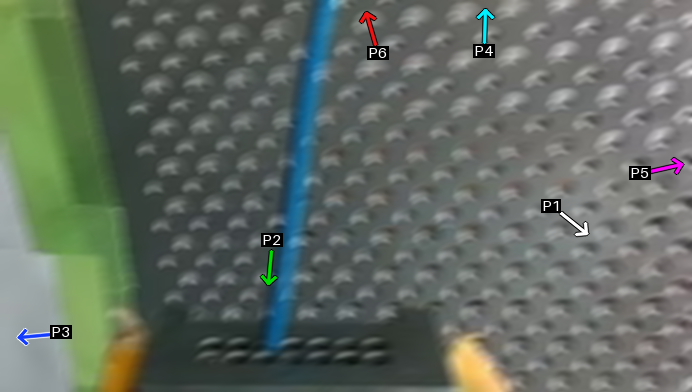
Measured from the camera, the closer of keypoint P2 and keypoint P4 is keypoint P4.
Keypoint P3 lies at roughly 48 centimeters from the camera.
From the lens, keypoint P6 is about 39 centimeters away.
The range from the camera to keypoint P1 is 41 centimeters.
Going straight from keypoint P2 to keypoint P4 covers 17 centimeters.
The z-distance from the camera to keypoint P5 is 40 centimeters.
